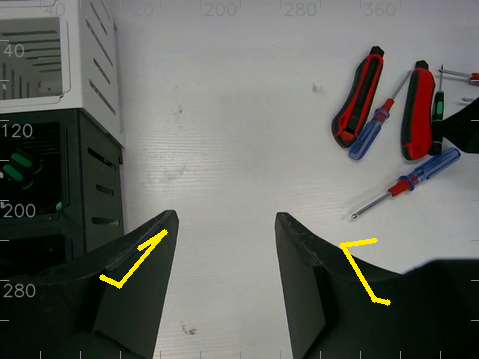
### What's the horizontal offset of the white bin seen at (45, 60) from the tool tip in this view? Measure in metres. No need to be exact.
0.20 meters left.

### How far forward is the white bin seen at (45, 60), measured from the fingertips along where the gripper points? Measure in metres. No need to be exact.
0.22 meters.

